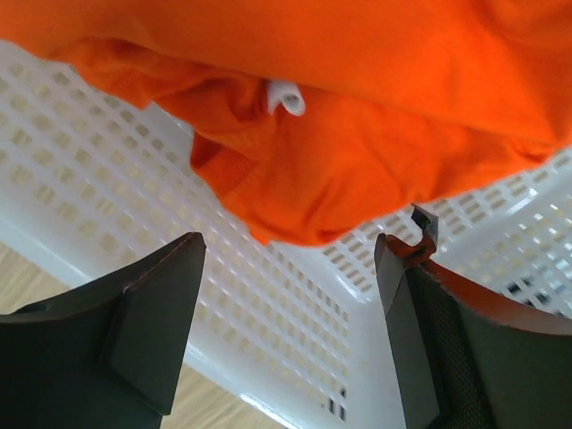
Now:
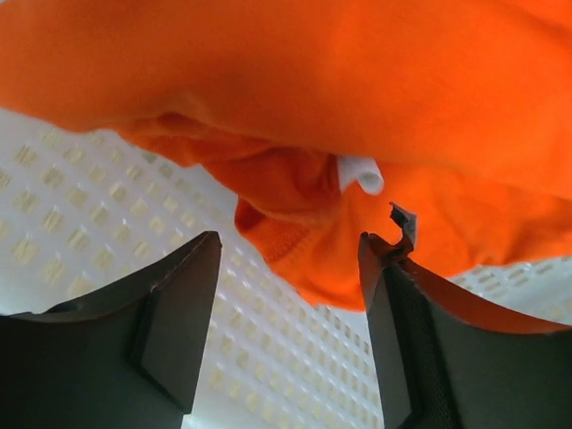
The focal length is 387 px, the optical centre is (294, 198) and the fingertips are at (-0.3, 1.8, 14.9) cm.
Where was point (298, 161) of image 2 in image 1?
[234, 91]
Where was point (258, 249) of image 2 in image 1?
[210, 185]
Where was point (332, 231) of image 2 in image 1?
[273, 165]
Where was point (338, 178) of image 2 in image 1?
[267, 103]
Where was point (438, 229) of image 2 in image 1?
[370, 168]
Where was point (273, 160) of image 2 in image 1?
[213, 91]
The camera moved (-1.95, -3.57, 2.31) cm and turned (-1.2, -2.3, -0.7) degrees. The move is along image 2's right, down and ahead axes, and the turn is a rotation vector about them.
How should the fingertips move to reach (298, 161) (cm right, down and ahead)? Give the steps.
In image 1: (234, 91)
Lens distortion: small
Corrected for the turn = (234, 91) rotated by (1.2, 2.3, 0.7) degrees = (251, 82)
Parallax in y = 82 − 161 = -79 px
Pixels from centre = 82 − 198 = -116 px
Depth = (focal length × move down − pixels from centre × move ahead) ÷ parallax = (387 × (-3.57) − (-116) × 2.31) ÷ (-79) = (-1381.59 − (-267.96)) ÷ (-79) = -1113.63 ÷ (-79) = 14.1 cm
Right of the camera = (x − centre x) × depth ÷ focal length = (298 − 294) × 14.1 ÷ 387 = 0.1 cm
Down from the camera = (y − centre y) × depth ÷ focal length = (161 − 198) × 14.1 ÷ 387 = -1.3 cm
Offset = (right, down, depth) − fingertips = (0.1, -1.3, 14.1) − (-0.3, 1.8, 14.9) = (0.4, -3.1, -0.8) cm
Between the fingers? no
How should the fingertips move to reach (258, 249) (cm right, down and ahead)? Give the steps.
In image 1: (210, 185)
Lens distortion: small
Corrected for the turn = (210, 185) rotated by (1.2, 2.3, 0.7) degrees = (226, 176)
Parallax in y = 176 − 249 = -73 px
Pixels from centre = 176 − 198 = -22 px
Depth = (focal length × move down − pixels from centre × move ahead) ÷ parallax = (387 × (-3.57) − (-22) × 2.31) ÷ (-73) = (-1381.59 − (-50.82)) ÷ (-73) = -1330.77 ÷ (-73) = 18.2 cm
Right of the camera = (x − centre x) × depth ÷ focal length = (258 − 294) × 18.2 ÷ 387 = -1.7 cm
Down from the camera = (y − centre y) × depth ÷ focal length = (249 − 198) × 18.2 ÷ 387 = 2.4 cm
Offset = (right, down, depth) − fingertips = (-1.7, 2.4, 18.2) − (-0.3, 1.8, 14.9) = (-1.4, 0.6, 3.3) cm
Between the fingers? no
